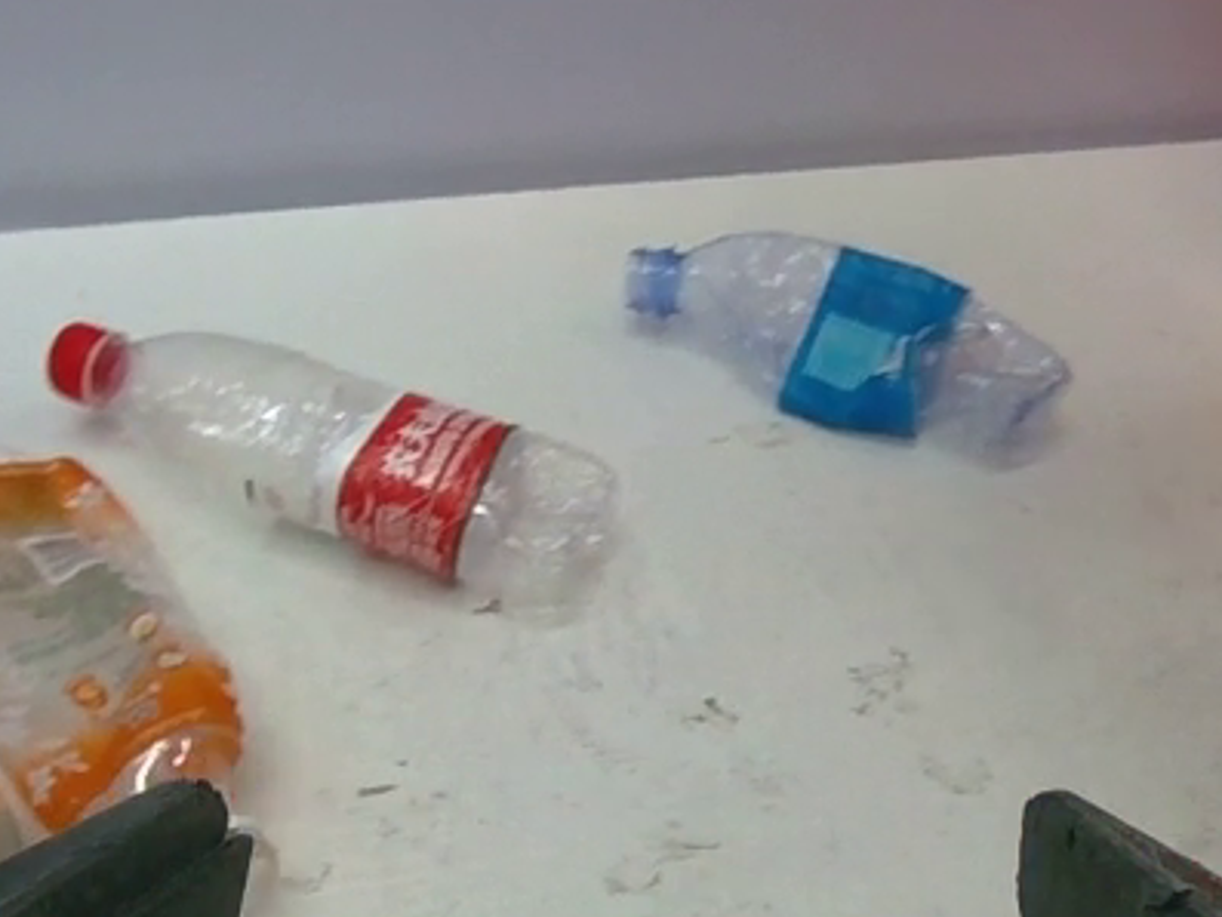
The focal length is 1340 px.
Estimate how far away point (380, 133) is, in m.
0.662
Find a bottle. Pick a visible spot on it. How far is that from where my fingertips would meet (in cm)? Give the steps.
Where the fingertips would meet: at (620, 811), depth ≈ 14.9 cm
Bottle: at (315, 444), depth ≈ 49.2 cm
Forward = object depth − fingertip depth = 49.2 − 14.9 = 34.3 cm
Right of the fingertips ≈ -12.5 cm
Down from the fingertips ≈ -9.6 cm
Straight-line distance = √(forward² + right² + down²) = √(34.3² + (-12.5)² + (-9.6)²) = 37.7 cm
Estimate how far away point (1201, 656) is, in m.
0.538
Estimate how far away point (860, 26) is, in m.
0.700
